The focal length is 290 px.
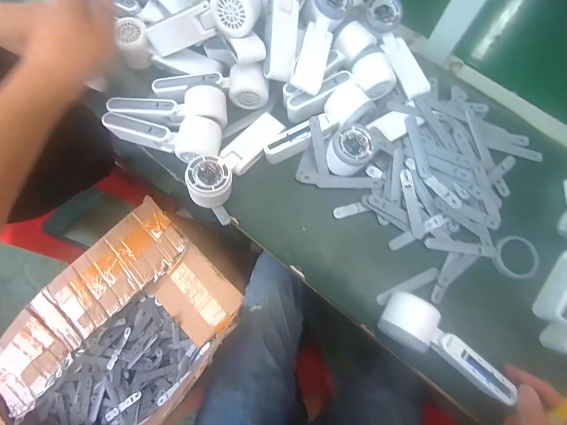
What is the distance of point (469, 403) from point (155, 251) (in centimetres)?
58.7

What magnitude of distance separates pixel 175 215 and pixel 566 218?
0.684 metres

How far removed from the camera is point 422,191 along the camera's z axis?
1.335 feet

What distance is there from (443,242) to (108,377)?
27.83 inches

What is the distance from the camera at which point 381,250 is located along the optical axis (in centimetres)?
40.5

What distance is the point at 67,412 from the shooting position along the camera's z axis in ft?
2.031

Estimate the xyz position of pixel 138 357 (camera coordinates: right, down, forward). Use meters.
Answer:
(-0.313, 0.313, 0.629)

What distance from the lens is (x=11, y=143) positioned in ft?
0.833

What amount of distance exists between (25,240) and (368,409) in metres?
0.840

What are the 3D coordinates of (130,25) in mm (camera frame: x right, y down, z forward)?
(-227, -278, 433)

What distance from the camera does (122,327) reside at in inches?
25.05

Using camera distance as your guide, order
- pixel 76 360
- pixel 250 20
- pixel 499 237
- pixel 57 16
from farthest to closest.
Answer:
1. pixel 76 360
2. pixel 499 237
3. pixel 250 20
4. pixel 57 16

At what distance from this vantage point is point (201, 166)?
37.6 centimetres

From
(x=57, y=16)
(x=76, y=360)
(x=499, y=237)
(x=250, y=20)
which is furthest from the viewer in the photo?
(x=76, y=360)

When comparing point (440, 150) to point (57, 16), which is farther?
point (440, 150)

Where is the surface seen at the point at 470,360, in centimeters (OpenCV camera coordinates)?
(21.5, 17.0, 33.5)

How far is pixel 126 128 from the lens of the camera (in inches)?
15.96

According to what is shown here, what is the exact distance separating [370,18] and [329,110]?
161 mm

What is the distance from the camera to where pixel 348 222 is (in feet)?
1.340

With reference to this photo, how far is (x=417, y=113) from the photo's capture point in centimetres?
42.3

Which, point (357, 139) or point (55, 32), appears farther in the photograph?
point (357, 139)

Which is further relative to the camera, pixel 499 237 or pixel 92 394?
pixel 92 394

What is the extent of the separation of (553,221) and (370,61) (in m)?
0.343
